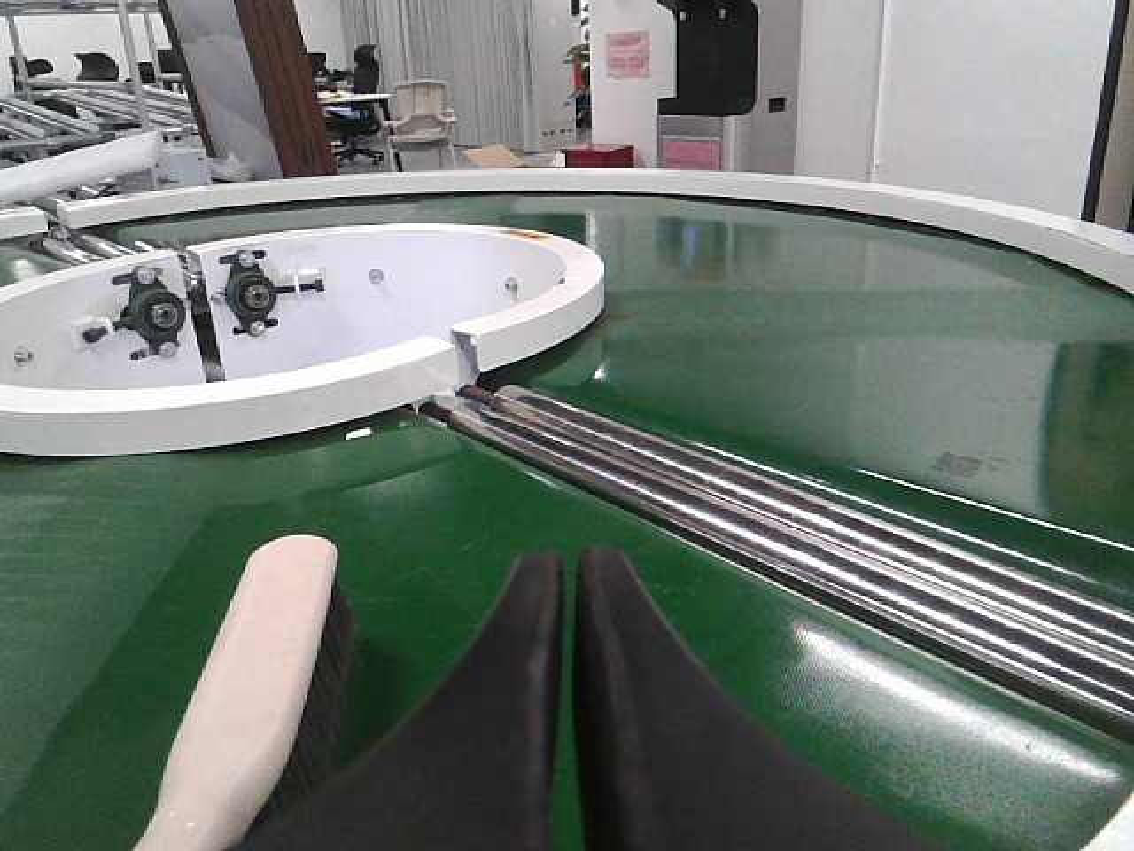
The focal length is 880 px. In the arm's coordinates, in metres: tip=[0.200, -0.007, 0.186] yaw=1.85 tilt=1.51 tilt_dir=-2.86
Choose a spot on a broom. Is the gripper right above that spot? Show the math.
Broom: pixel (240, 694)
Spot straight below the gripper: below the image
Error right in the image ≈ -0.109 m
Error up in the image ≈ 0.124 m
Image right, in the arm's axes = (cos(yaw), sin(yaw)) = (cos(1.85), sin(1.85)) = (-0.276, 0.961)
Image up, in the arm's axes = (-sin(yaw), cos(yaw)) = (-0.961, -0.276)
Move = error right × image right + error up × image up = -0.109 × (-0.276, 0.961) + 0.124 × (-0.961, -0.276) = (-0.089, -0.139) m
Goal = tip + move = (0.200, -0.007) + (-0.089, -0.139) = (0.111, -0.146) m
Distance to move = √((-0.089)² + (-0.139)²) = 0.165 m
Lined up (within 0.02 m)? 0.165 ≥ 0.02, so no
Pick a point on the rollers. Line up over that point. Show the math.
Rollers: pixel (798, 515)
Spot straight below the gripper: below the image
Error right in the image ≈ 0.123 m
Error up in the image ≈ 0.316 m
Image right, in the arm's axes = (cos(yaw), sin(yaw)) = (cos(1.85), sin(1.85)) = (-0.276, 0.961)
Image up, in the arm's axes = (-sin(yaw), cos(yaw)) = (-0.961, -0.276)
Move = error right × image right + error up × image up = 0.123 × (-0.276, 0.961) + 0.316 × (-0.961, -0.276) = (-0.338, 0.031) m
Goal = tip + move = (0.200, -0.007) + (-0.338, 0.031) = (-0.138, 0.024) m
Distance to move = √((-0.338)² + 0.031²) = 0.339 m
Lined up to begin with (within 0.02 m)? 0.339 ≥ 0.02, so no
